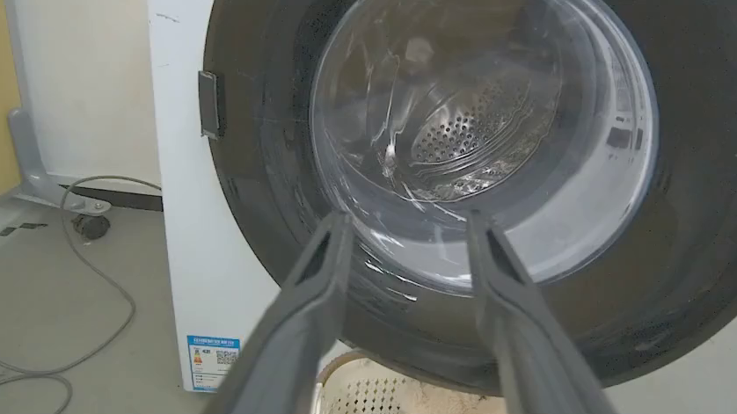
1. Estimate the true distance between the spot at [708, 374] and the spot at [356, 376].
0.75 m
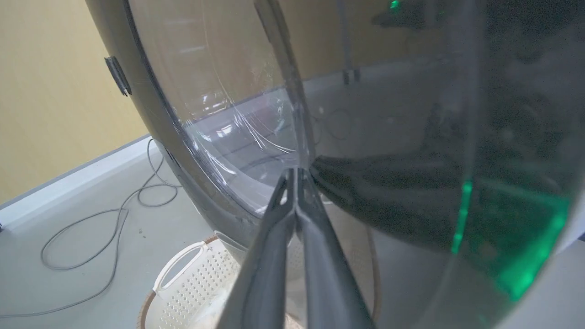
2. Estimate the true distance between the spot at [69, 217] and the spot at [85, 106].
0.41 m
